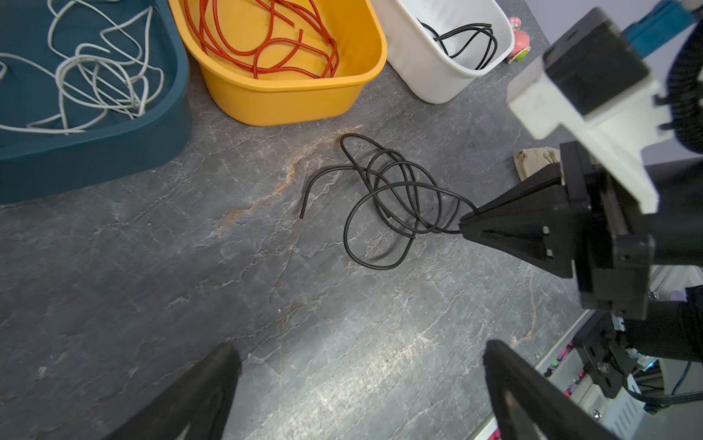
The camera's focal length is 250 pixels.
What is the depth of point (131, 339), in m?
0.161
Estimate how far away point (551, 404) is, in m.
0.064
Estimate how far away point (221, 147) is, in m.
0.215
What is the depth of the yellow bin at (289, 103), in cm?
19.1
